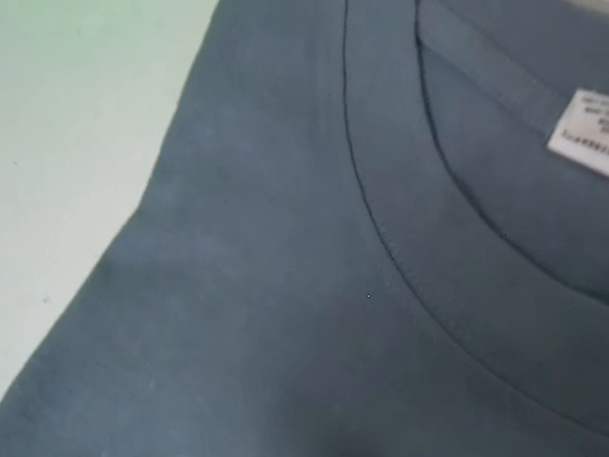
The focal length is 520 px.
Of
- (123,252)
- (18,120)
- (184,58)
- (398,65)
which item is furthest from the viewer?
(18,120)

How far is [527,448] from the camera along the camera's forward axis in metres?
0.120

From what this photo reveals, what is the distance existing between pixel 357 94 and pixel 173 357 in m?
0.093

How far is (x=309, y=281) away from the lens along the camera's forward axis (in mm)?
152

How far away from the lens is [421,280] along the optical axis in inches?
5.56

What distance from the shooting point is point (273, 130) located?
0.553 feet

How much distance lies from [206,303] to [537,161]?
10.5cm

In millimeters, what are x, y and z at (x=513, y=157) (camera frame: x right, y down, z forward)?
(59, -18, 141)

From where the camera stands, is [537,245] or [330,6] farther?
[330,6]

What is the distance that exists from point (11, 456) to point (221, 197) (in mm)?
97

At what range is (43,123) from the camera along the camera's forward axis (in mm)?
233

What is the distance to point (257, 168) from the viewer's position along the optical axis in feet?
0.552

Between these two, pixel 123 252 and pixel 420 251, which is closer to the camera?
pixel 420 251

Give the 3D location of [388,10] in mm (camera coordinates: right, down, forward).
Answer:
(27, -62, 158)

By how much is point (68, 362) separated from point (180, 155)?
72 millimetres

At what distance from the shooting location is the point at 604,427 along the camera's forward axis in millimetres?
114

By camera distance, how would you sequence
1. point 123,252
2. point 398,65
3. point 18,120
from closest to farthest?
point 398,65 < point 123,252 < point 18,120

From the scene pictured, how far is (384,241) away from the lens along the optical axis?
0.147 m

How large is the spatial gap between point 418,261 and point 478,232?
0.018 meters

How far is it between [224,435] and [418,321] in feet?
0.206

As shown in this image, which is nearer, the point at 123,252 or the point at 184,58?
the point at 123,252

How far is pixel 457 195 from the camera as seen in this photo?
0.465 feet

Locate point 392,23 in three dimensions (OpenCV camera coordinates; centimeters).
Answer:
(2.7, -5.8, 15.7)
